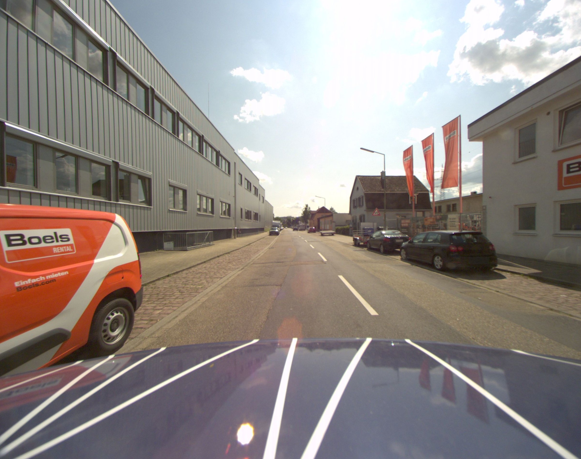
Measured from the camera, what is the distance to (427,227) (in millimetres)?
14724

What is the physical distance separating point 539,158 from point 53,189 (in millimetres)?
16843

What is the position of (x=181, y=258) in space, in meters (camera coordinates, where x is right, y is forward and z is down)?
(-5.38, 11.02, 1.46)

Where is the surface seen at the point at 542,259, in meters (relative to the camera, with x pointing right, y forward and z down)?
(8.94, 7.56, 1.06)

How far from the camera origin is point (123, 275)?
10.1 feet

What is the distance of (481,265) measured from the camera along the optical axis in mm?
6809

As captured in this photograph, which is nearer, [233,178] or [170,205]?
[170,205]

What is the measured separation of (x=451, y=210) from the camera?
4026 cm

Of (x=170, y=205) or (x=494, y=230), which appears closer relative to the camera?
(x=494, y=230)

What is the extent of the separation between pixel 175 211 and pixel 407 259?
13.8 meters

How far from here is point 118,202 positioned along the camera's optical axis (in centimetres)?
1022

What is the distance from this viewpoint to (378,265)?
8751 mm

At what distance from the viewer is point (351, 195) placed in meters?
42.1

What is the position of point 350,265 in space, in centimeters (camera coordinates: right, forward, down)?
(241, 869, 143)

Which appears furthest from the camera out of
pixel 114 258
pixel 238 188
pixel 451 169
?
pixel 238 188

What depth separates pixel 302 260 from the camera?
10.1 meters

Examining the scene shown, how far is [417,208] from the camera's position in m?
33.4

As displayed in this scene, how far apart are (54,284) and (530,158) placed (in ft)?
43.2

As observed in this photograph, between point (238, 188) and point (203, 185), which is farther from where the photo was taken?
point (238, 188)

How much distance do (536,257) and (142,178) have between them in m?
17.4

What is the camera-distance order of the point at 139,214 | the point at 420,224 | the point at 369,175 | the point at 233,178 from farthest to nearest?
the point at 369,175
the point at 233,178
the point at 420,224
the point at 139,214

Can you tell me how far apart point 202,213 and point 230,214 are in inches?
284

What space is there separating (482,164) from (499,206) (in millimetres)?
2174
